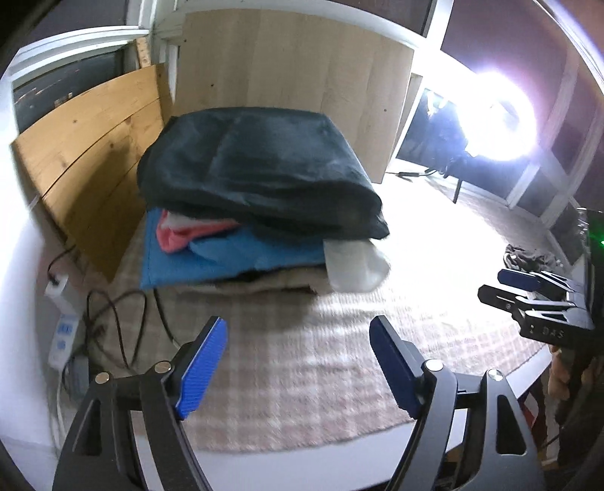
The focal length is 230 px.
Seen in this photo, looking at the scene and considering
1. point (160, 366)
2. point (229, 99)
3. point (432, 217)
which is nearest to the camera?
point (160, 366)

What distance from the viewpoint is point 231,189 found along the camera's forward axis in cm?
18.6

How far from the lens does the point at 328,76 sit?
1.289 feet

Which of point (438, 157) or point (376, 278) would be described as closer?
point (376, 278)

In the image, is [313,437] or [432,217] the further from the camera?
[432,217]

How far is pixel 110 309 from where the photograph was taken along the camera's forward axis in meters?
0.24

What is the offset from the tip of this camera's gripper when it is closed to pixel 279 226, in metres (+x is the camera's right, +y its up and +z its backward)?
(-0.017, 0.059, -0.067)

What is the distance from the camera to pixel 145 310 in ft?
0.85

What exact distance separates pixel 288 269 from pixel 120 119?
388 millimetres

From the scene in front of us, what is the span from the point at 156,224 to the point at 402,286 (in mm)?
386

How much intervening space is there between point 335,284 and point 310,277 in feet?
0.14

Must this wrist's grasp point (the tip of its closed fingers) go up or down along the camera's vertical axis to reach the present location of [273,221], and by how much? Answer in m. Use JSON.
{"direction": "up", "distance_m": 0.063}

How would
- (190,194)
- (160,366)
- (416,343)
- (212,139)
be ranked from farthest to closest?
1. (416,343)
2. (212,139)
3. (190,194)
4. (160,366)

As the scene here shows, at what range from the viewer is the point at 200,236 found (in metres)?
0.22

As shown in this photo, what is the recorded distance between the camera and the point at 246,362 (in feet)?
0.82

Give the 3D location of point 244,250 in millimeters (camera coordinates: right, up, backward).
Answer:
(-54, 5, -223)

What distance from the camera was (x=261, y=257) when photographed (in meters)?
0.23

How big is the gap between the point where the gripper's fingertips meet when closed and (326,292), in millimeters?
190

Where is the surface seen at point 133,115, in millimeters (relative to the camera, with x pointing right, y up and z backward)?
(-310, 261, -292)

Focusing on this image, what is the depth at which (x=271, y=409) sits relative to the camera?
21.9 cm

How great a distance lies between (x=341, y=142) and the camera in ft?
0.97

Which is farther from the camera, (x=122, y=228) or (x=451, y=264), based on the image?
(x=451, y=264)

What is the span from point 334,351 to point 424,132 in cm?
71.3

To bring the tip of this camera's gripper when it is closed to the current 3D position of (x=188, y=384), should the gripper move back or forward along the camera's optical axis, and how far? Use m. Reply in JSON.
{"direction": "back", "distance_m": 0.066}

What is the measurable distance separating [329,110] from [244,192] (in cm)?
39.3

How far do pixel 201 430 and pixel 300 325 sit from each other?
0.605 ft

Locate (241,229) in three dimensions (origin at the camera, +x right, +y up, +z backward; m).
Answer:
(-0.058, 0.026, -0.224)
